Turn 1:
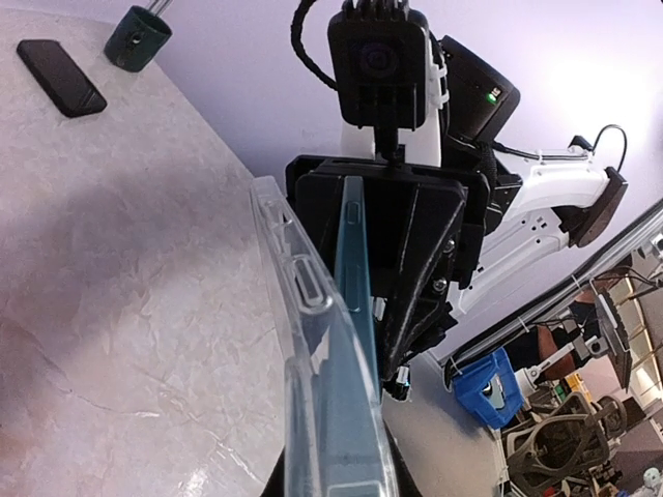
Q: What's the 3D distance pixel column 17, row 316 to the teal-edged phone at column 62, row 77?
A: 31.4 centimetres
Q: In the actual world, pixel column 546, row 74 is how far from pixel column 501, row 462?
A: 85.1 centimetres
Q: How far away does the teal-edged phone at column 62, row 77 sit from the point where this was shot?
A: 32.6 centimetres
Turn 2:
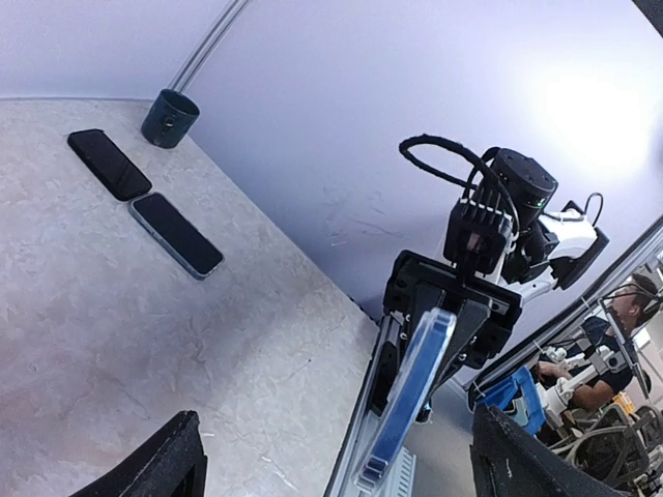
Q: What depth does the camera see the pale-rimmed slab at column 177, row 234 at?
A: 48.0 centimetres
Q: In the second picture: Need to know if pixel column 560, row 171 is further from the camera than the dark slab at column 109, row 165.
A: yes
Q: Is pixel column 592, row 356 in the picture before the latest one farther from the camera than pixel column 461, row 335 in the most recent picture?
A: yes
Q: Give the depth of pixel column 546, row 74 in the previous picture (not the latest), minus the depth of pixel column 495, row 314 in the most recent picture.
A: 29.0 centimetres
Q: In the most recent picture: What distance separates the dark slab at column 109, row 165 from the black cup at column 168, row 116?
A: 15.7 centimetres
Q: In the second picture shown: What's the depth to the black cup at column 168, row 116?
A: 56.7 centimetres
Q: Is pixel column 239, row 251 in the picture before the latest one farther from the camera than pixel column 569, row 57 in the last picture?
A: no
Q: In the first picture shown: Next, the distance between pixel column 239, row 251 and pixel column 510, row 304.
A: 56.5 centimetres
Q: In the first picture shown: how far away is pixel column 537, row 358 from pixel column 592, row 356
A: 52.4 centimetres
